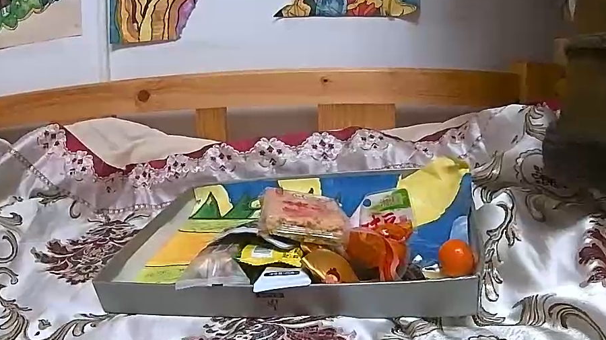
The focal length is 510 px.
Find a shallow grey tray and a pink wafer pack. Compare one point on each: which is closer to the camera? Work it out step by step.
Shallow grey tray: at (288, 299), depth ≈ 40.6 cm
Pink wafer pack: at (301, 215), depth ≈ 44.8 cm
Comparison: 40.6 < 44.8
Closer to the camera: shallow grey tray
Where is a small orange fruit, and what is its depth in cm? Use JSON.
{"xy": [458, 255], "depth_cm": 41.1}
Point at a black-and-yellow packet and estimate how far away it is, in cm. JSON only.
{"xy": [271, 261], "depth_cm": 42.5}
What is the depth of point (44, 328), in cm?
42.7
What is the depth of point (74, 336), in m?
0.421
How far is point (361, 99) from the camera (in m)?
0.751
